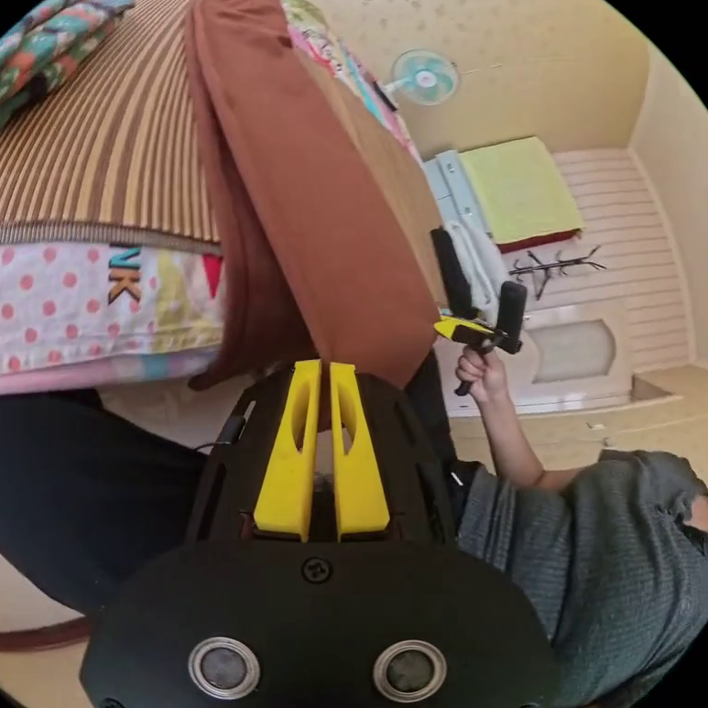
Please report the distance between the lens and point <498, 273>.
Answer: In this image, the depth of point <498, 273> is roughly 93.0 cm.
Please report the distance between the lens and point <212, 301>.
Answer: In camera coordinates, point <212, 301> has a depth of 23.6 cm.
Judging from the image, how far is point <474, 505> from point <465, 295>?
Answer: The real-world distance between point <474, 505> and point <465, 295> is approximately 90.5 cm.
